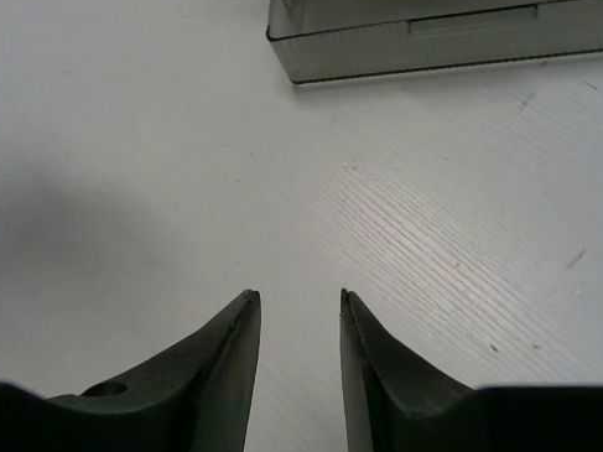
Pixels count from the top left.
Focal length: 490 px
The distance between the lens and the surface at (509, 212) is 284 millimetres.
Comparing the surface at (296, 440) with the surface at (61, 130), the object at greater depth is the surface at (61, 130).
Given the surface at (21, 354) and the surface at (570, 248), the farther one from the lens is the surface at (21, 354).
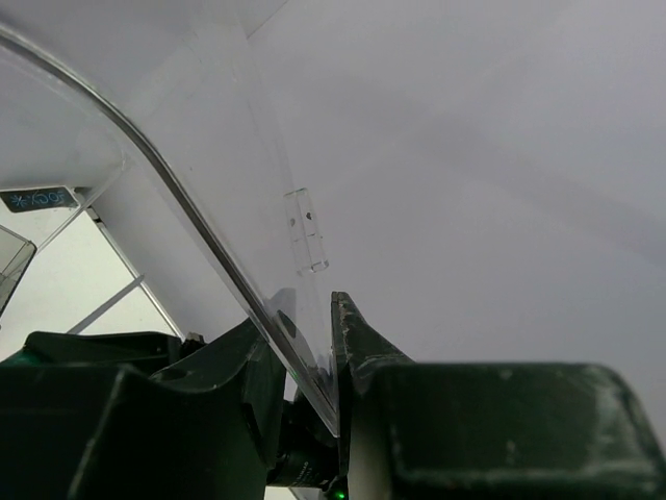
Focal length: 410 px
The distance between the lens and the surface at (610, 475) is 29 millimetres.
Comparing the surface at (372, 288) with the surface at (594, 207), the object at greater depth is the surface at (372, 288).
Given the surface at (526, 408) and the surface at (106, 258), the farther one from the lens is the surface at (106, 258).
